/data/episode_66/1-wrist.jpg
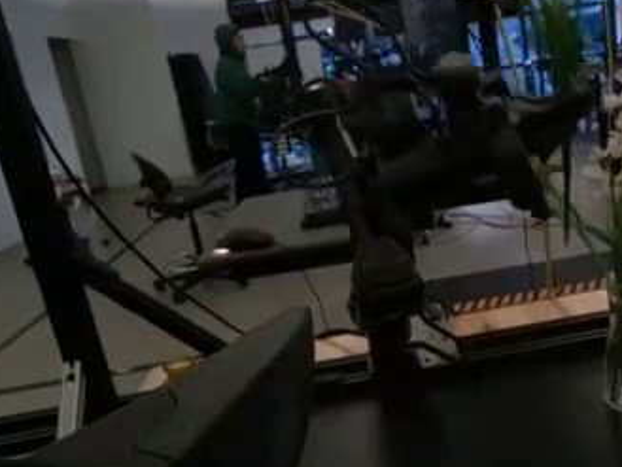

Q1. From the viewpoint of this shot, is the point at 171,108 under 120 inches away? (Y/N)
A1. N

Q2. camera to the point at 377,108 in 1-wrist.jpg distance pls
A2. The distance from the camera to the point at 377,108 in 1-wrist.jpg comes out to 22.6 inches.

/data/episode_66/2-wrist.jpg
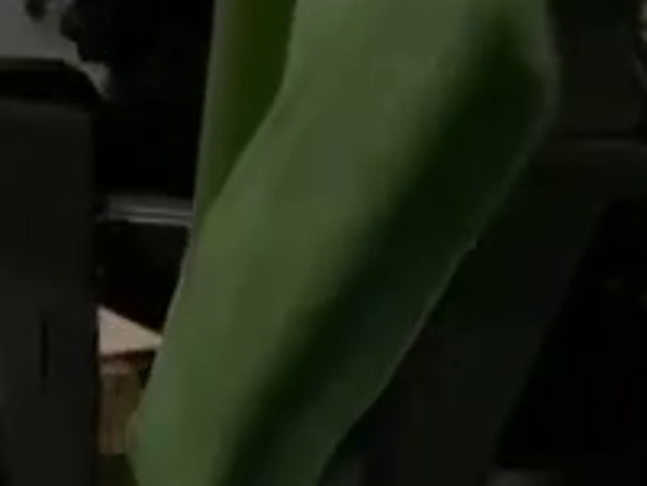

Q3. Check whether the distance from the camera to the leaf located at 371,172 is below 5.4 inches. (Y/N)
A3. Y

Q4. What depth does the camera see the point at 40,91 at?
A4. The estimated depth of the point at 40,91 from the camera is 5.7 inches.

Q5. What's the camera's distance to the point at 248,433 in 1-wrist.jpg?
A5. The estimated depth of the point at 248,433 in 1-wrist.jpg from the camera is 3.0 inches.

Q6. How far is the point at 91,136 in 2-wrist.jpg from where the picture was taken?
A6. The point at 91,136 in 2-wrist.jpg is at a depth of 5.6 inches.

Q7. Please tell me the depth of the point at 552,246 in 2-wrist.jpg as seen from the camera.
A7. In camera coordinates, the point at 552,246 in 2-wrist.jpg has a depth of 5.4 inches.

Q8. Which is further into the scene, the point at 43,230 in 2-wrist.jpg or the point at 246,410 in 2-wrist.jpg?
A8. Given the point at 43,230 in 2-wrist.jpg and the point at 246,410 in 2-wrist.jpg, the farther one from the lens is the point at 43,230 in 2-wrist.jpg.

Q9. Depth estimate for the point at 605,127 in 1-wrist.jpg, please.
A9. The distance from the camera to the point at 605,127 in 1-wrist.jpg comes out to 23.5 inches.

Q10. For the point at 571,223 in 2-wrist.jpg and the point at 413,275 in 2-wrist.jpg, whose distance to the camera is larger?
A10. Seen from the camera, of the point at 571,223 in 2-wrist.jpg and the point at 413,275 in 2-wrist.jpg the further one is the point at 571,223 in 2-wrist.jpg.

